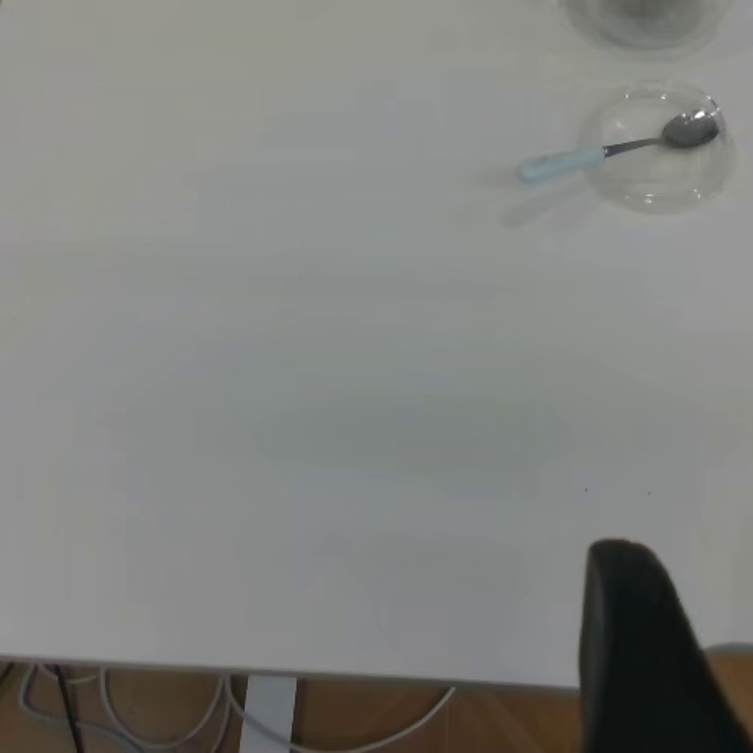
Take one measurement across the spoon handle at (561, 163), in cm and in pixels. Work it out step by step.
True size ~ 5.4 cm
Edges: (516, 175), (605, 153)
Size in pixels = sqrt((605 - 516)**2 + (175 - 153)**2) = 92 px
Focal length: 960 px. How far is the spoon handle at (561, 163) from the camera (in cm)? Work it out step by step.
Distance = focal length * true size / size in pixels = 960 * 5.4 / 92 = 56.3 cm
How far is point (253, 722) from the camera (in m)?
1.14
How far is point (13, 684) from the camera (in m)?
1.22
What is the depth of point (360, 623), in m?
0.46
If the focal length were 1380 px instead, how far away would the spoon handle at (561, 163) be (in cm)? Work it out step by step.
Distance = focal length * true size / size in pixels = 1380 * 5.4 / 92 = 81.0 cm
